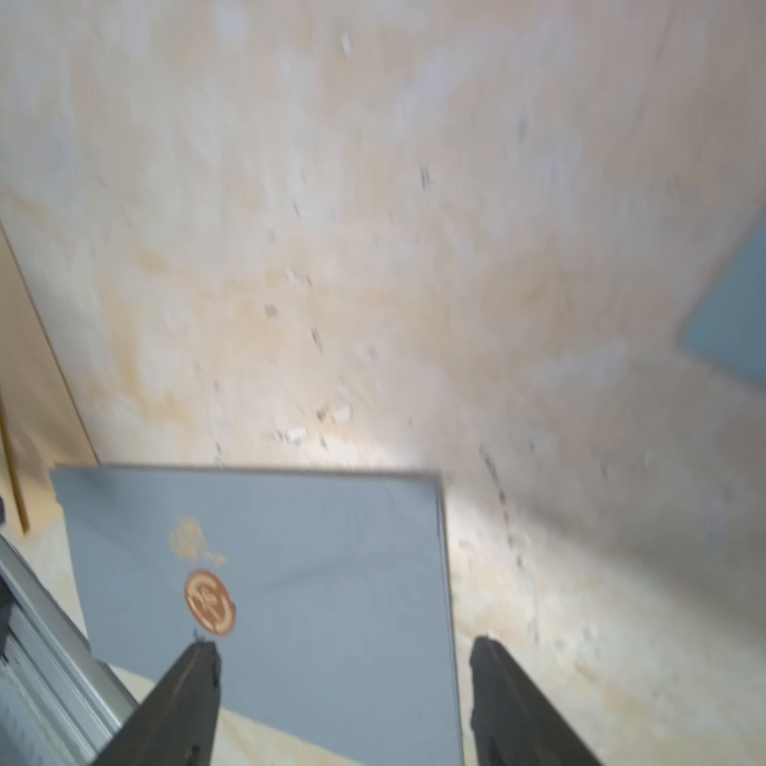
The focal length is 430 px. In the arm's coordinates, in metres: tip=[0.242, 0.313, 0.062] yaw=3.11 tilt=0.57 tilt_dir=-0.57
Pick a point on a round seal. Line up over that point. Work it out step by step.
Round seal: pixel (209, 599)
Where the gripper would land: (426, 547)
Gap right in the image ≈ -0.100 m
Gap up in the image ≈ -0.049 m
Image right, in the arm's axes = (cos(yaw), sin(yaw)) = (cos(3.11), sin(3.11)) = (-1.000, 0.032)
Image up, in the arm's axes = (-sin(yaw), cos(yaw)) = (-0.032, -1.000)
Move = gap right · image right + gap up · image up = -0.100 · (-1.000, 0.032) + (-0.049) · (-0.032, -1.000) = (0.102, 0.046) m
New position = tip + move = (0.242, 0.313) + (0.102, 0.046) = (0.344, 0.359) m
Distance to move = √(0.102² + 0.046²) = 0.112 m
Lined up before moving (within 0.02 m)? 0.112 ≥ 0.02, so no
